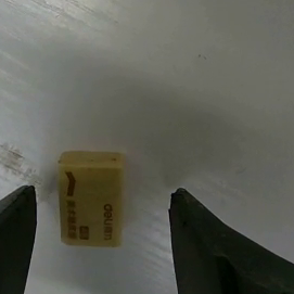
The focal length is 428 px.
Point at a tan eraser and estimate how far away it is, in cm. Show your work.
Pixel: (92, 197)
Opposite edges: (90, 152), (90, 246)
Span in pixels = 246 − 152 = 94 px
True span ≈ 3.4 cm
Depth = focal length × true span ÷ span in pixels = 428 × 3.4 ÷ 94 = 15.5 cm
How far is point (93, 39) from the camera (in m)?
0.138
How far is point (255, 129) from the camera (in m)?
0.146
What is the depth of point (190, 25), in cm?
13.5
